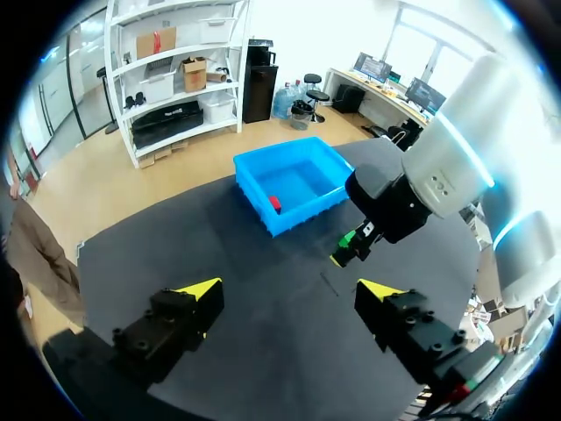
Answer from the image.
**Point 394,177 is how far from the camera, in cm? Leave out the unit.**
53.7

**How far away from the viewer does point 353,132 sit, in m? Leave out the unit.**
2.266

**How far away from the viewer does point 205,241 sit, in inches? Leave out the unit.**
12.0

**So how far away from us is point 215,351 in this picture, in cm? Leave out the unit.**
20.3

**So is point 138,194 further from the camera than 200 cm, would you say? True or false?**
False

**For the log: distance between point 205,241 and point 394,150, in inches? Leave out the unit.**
30.3

